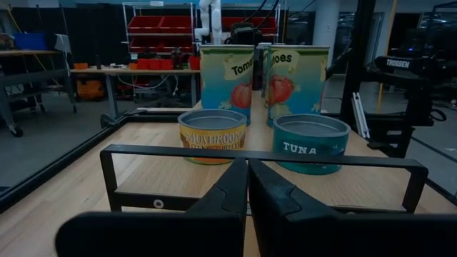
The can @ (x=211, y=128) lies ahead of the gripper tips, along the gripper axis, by 0.104 metres.
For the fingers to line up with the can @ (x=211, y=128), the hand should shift 0.027 metres left.
